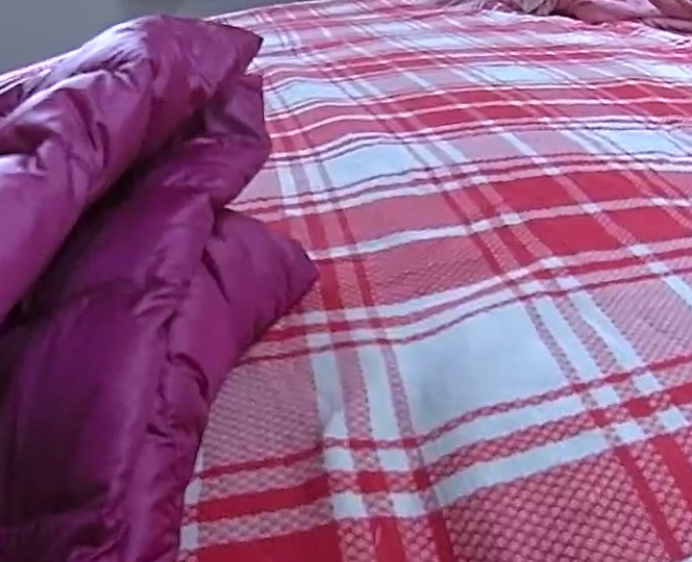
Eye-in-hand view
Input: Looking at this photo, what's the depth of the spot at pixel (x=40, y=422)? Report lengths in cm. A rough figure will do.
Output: About 12 cm.
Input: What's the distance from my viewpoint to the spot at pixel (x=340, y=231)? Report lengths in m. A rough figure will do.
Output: About 0.26 m.
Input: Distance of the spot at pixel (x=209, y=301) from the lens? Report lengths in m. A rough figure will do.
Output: About 0.16 m.
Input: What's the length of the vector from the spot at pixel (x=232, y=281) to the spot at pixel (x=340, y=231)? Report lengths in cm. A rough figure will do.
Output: About 9 cm.
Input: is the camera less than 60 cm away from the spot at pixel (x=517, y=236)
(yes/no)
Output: Yes.
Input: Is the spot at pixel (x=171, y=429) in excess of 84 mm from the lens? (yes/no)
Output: Yes.
